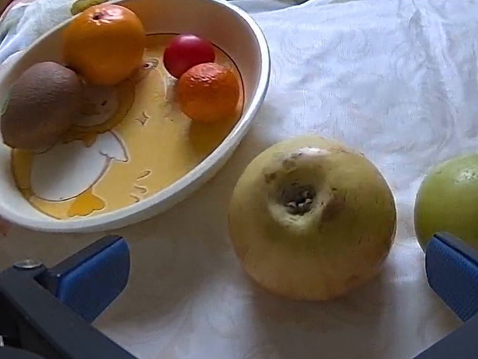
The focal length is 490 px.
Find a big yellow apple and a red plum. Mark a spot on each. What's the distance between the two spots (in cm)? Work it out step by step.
Big yellow apple: pixel (312, 216), depth ≈ 17.5 cm
Red plum: pixel (188, 56), depth ≈ 28.9 cm
Offset in the image plane ≈ 10.1 cm
Depth offset = 28.9 − 17.5 = 11.4 cm
Distance = √(offset in the image plane² + depth offset²) = √(10.1² + 11.4²) = 15.2 cm
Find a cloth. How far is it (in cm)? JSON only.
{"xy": [438, 65], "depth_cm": 29.1}
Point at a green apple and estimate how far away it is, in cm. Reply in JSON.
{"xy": [473, 203], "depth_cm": 17.8}
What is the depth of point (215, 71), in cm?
26.4
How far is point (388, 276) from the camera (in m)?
0.21
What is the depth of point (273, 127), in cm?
27.6
